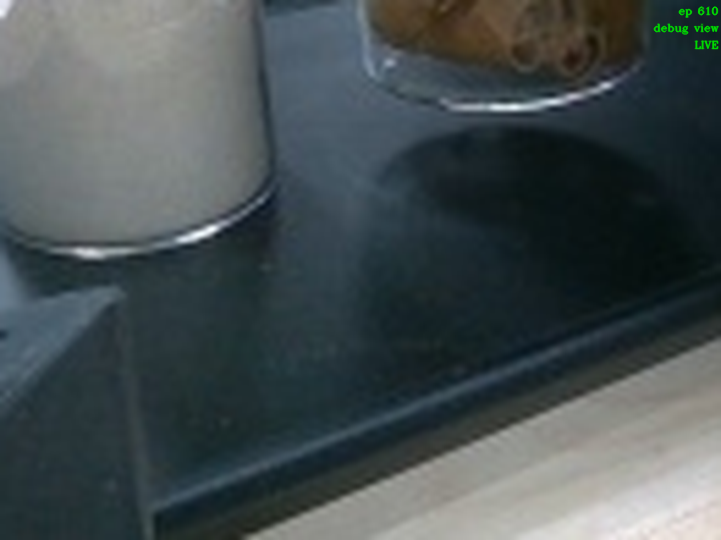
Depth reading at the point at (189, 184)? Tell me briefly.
Around 248 mm.
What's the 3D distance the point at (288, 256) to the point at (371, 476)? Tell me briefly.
Somewhere around 66 mm.
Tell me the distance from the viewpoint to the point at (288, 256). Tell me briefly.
Estimated at 246 mm.
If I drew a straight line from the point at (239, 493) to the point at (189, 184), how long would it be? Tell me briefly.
Somewhere around 83 mm.
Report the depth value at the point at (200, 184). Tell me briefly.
Depth: 250 mm.
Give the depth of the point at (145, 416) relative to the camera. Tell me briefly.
Close to 207 mm.
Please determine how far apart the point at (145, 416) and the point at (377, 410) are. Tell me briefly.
~38 mm
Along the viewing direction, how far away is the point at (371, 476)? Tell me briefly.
Around 193 mm.
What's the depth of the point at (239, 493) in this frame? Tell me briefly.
The point at (239, 493) sits about 184 mm away.
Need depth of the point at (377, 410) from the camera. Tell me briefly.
Around 198 mm.
